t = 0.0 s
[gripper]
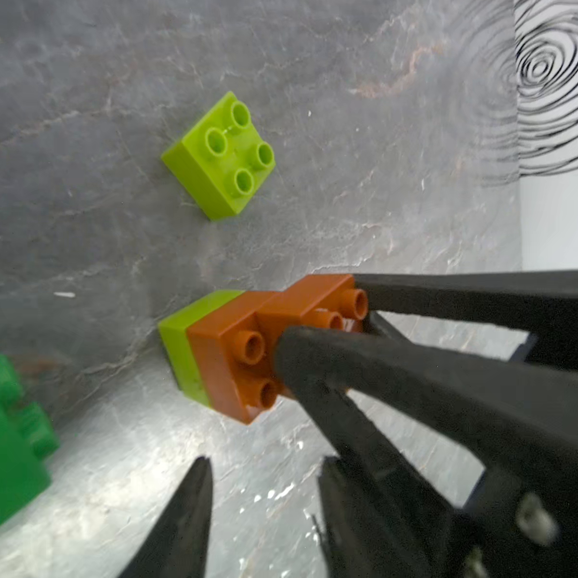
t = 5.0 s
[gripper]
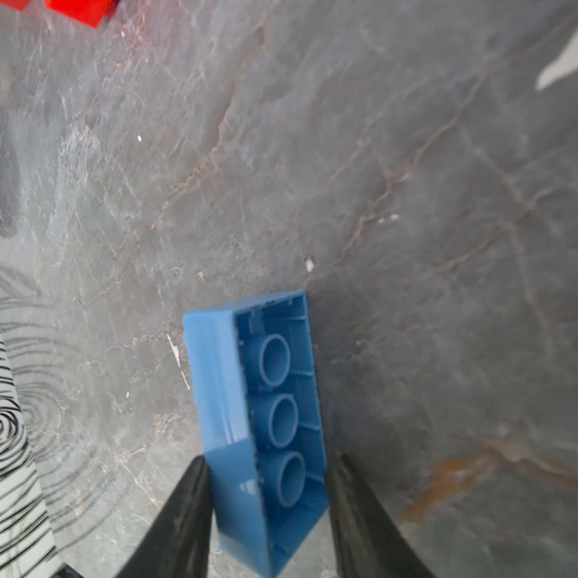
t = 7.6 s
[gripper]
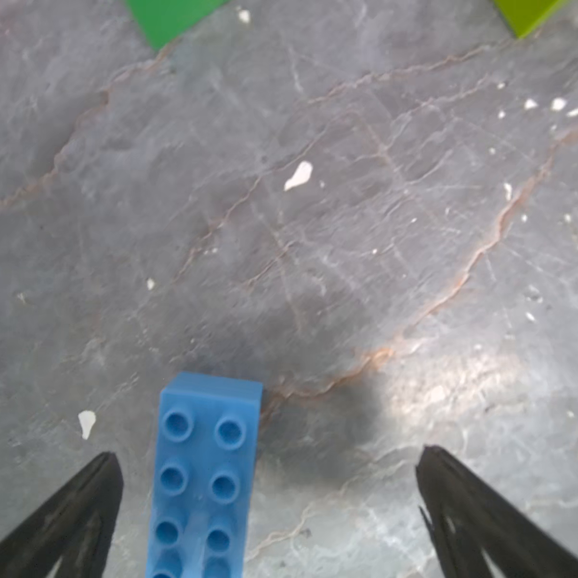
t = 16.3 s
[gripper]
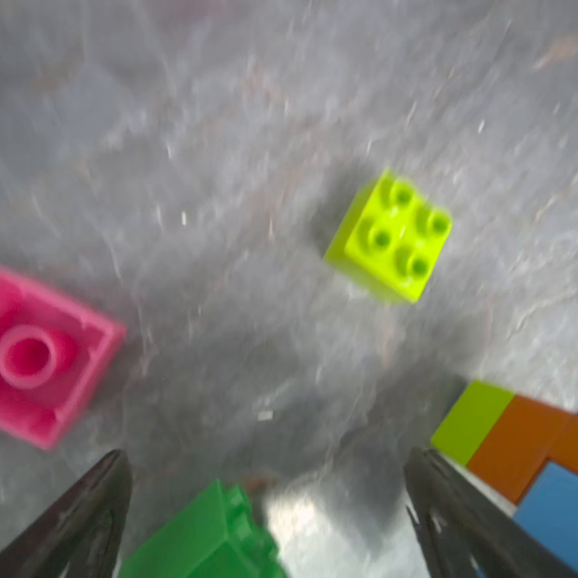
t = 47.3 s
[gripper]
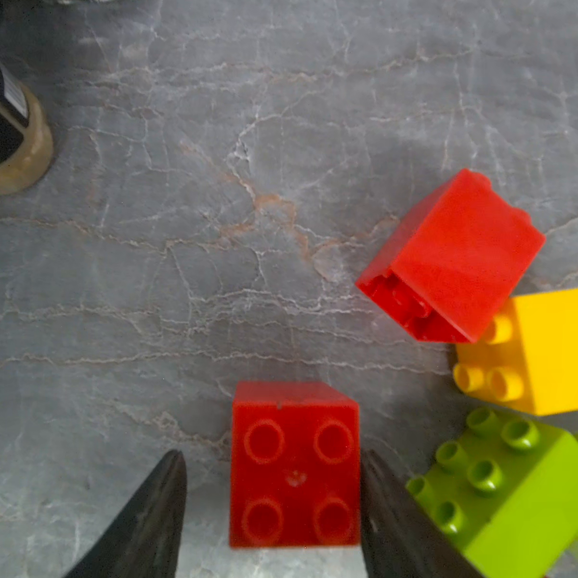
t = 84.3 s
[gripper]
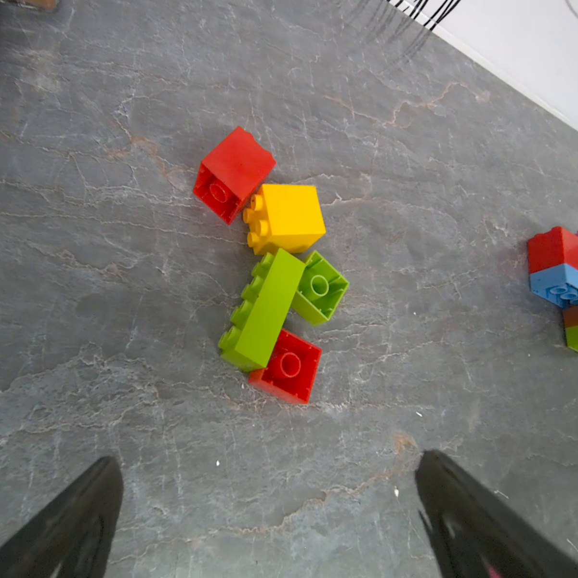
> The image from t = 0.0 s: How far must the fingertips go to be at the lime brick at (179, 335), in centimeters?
Roughly 5.1 centimetres
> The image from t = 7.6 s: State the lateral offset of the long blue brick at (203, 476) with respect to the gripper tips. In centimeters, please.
Left by 2.0 centimetres
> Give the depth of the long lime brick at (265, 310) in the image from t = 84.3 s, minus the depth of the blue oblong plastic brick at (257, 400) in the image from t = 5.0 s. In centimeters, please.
9.3 centimetres
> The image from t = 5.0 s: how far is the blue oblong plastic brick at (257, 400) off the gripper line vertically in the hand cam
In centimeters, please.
Up by 2.6 centimetres
